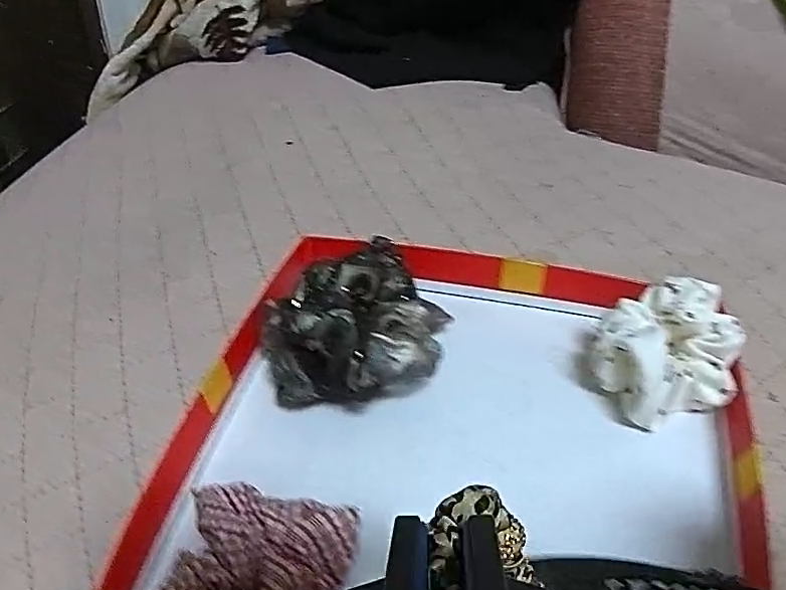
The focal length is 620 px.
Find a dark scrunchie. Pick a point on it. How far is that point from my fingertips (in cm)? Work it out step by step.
Where the fingertips would meet: pixel (446, 535), depth ≈ 13.1 cm
Dark scrunchie: pixel (352, 332), depth ≈ 28.9 cm
Ahead = object depth − fingertip depth = 28.9 − 13.1 = 15.8 cm
Right of the fingertips ≈ -4.4 cm
Down from the fingertips ≈ -5.5 cm
Straight-line distance = √(ahead² + right² + down²) = √(15.8² + (-4.4)² + (-5.5)²) = 17.3 cm
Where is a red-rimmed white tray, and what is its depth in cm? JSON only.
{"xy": [208, 389], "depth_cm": 28.9}
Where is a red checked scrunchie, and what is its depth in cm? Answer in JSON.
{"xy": [260, 571], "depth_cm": 21.9}
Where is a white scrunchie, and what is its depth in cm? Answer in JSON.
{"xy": [667, 351], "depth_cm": 28.6}
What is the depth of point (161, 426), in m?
0.31
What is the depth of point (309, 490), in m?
0.28
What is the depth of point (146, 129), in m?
0.57
